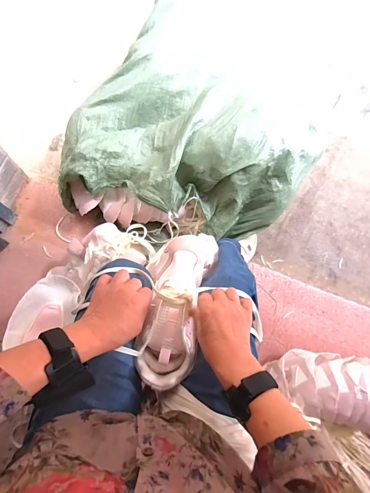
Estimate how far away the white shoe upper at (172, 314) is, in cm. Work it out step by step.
Endpoints: (188, 234), (154, 390)
Real size ~ 26.3 cm
Apparent size = sqrt((188 - 154)**2 + (390 - 234)**2) = 160 px
Focal length ~ 300 px
Distance = focal length * real size / apparent size = 300 * 26.3 / 160 = 49.3 cm
